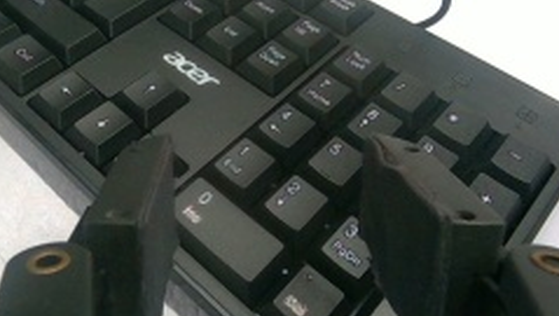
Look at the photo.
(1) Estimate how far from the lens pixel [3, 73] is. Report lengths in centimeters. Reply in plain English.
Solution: It's about 16 cm away.
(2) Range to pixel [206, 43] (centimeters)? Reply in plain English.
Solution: Somewhere near 18 cm.
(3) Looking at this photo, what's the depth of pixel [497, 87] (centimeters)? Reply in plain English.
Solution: It's roughly 18 cm from the lens.
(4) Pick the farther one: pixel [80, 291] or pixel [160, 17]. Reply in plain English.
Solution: Farther: pixel [160, 17]
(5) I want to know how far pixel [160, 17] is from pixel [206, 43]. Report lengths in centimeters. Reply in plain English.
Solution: Approximately 2 cm.
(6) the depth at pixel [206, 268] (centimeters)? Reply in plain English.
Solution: Roughly 13 cm from the viewpoint.
